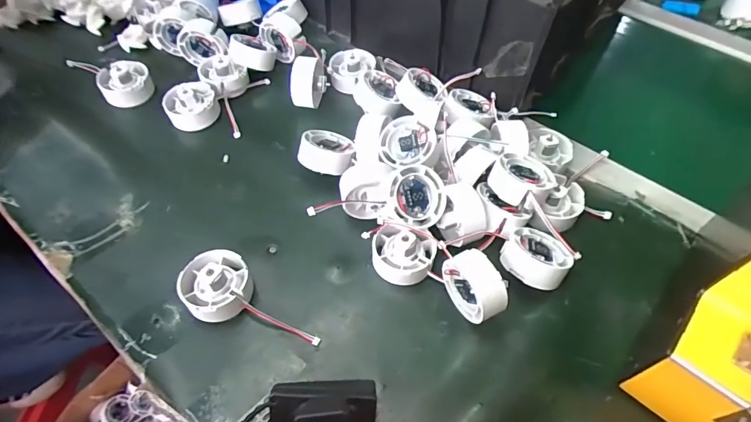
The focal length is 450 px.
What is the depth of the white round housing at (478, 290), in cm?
35.6
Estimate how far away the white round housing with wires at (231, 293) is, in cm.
35.6
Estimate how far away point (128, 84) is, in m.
0.508
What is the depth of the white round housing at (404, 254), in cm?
38.6
